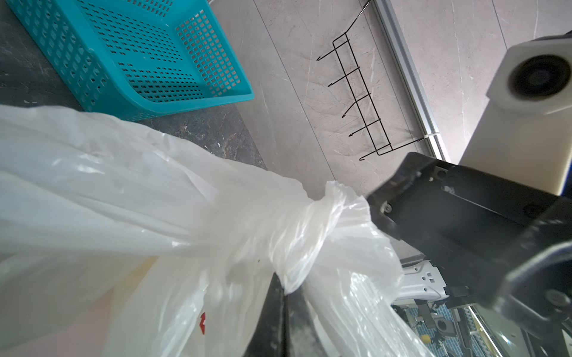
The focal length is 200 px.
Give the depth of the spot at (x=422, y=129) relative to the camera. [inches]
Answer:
23.4 in
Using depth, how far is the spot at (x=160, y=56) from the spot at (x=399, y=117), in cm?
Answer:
64.0 cm
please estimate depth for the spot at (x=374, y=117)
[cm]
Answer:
62.6 cm
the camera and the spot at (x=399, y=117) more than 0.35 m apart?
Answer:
yes
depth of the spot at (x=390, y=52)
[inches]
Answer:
22.2 in
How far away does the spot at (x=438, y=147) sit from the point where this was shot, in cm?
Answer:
58.7 cm
